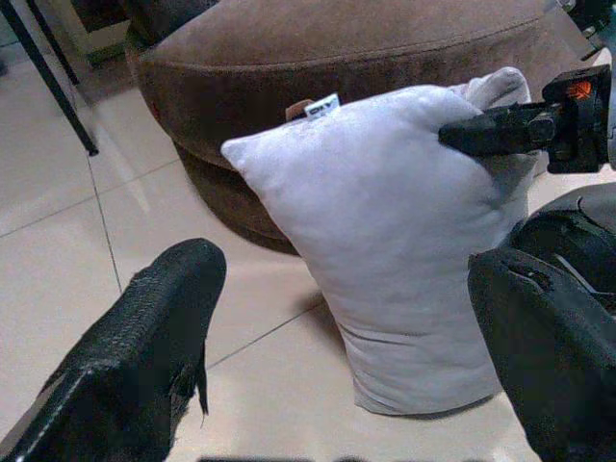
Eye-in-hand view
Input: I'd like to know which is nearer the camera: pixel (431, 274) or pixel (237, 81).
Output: pixel (431, 274)
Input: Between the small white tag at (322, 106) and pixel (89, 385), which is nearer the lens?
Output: pixel (89, 385)
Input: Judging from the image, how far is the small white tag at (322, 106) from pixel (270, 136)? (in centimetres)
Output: approximately 5.1 cm
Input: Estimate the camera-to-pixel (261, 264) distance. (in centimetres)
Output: approximately 68.2 cm
